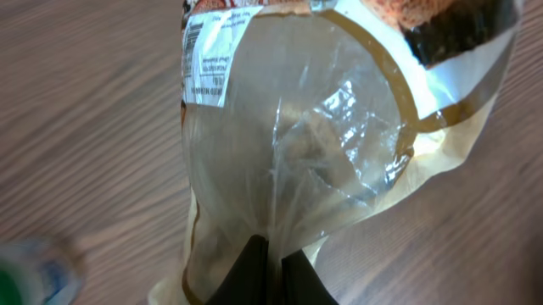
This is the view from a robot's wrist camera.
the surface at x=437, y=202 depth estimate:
27.2cm
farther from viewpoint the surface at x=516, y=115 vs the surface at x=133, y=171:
the surface at x=516, y=115
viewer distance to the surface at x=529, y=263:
27.6cm
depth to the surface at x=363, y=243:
26.0cm
